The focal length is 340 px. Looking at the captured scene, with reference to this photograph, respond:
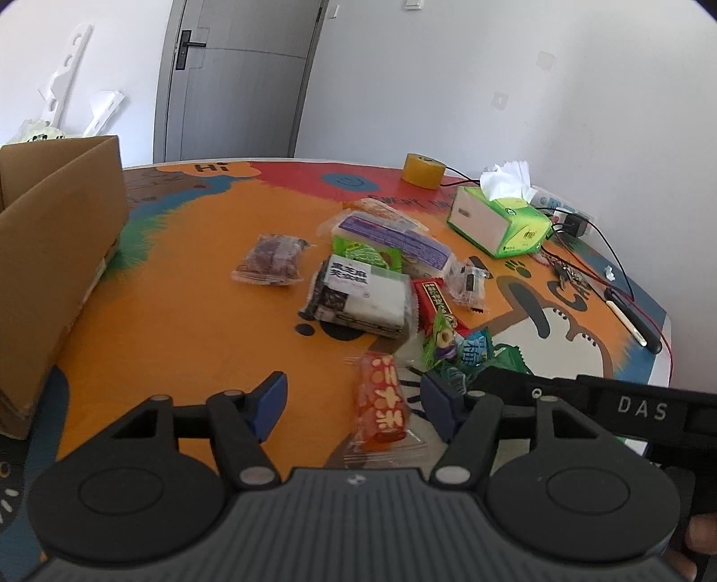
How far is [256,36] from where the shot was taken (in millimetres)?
1337

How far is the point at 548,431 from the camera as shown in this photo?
0.070 meters

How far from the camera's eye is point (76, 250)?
0.148 metres

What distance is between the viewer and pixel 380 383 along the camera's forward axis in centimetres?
16.5

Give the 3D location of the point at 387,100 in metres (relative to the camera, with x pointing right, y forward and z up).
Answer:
(0.129, 1.174, 0.801)

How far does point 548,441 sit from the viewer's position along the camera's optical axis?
6.6 cm

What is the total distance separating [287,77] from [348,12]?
1.772ft

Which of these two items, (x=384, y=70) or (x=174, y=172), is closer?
(x=174, y=172)

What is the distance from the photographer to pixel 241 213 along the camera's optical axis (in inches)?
13.33

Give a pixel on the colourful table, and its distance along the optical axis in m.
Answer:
(188, 286), 0.224 m

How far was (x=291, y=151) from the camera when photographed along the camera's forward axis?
75.41 inches

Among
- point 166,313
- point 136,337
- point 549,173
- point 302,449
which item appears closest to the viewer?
point 302,449

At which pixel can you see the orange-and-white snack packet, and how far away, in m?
[383,408], 0.154 m

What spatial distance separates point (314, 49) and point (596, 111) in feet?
5.292

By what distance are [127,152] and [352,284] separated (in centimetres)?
183.3

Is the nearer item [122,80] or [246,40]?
[122,80]

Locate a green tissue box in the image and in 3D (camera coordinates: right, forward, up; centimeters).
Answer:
[498, 220], at (17.3, 37.4, 9.7)

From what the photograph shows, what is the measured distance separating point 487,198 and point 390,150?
958mm

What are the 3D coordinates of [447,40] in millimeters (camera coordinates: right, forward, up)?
(316, 859, 889)

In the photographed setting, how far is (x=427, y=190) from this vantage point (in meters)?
0.585

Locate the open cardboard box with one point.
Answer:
(58,250)
